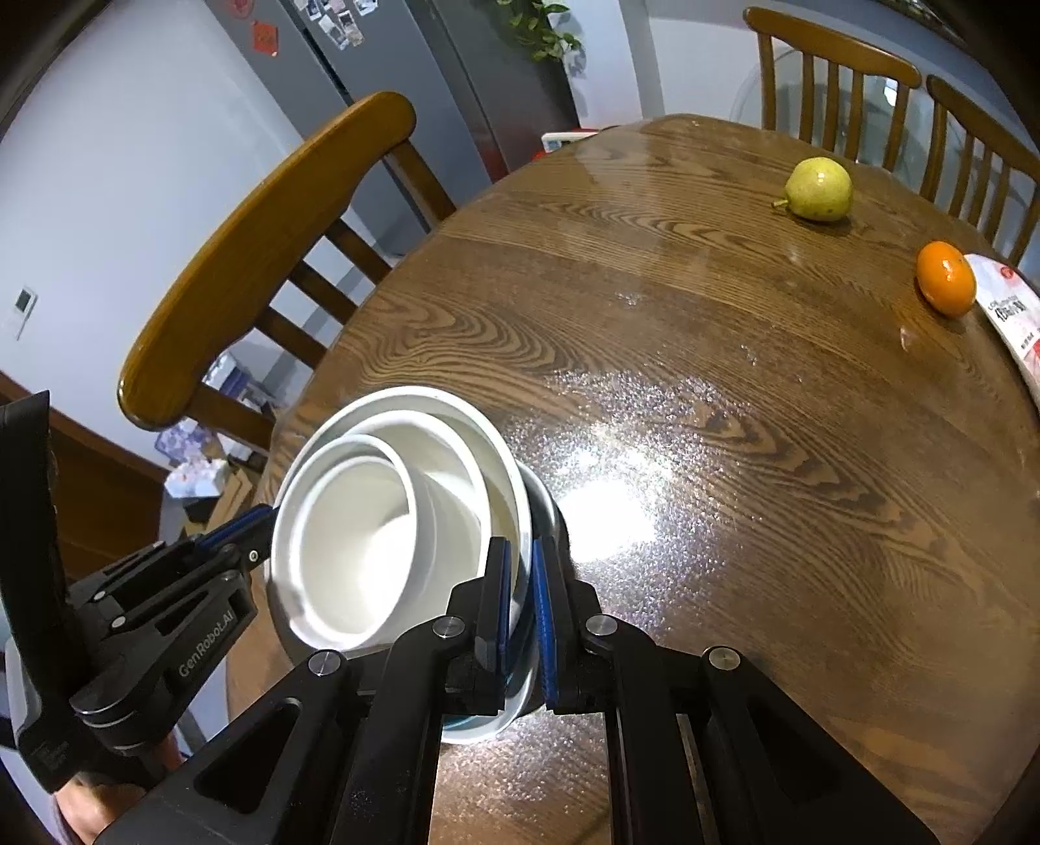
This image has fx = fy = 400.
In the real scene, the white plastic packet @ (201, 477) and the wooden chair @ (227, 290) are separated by 1.217 m, point to point.
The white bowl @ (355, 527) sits 0.168 m from the camera.
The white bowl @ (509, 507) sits 0.135 m from the camera.
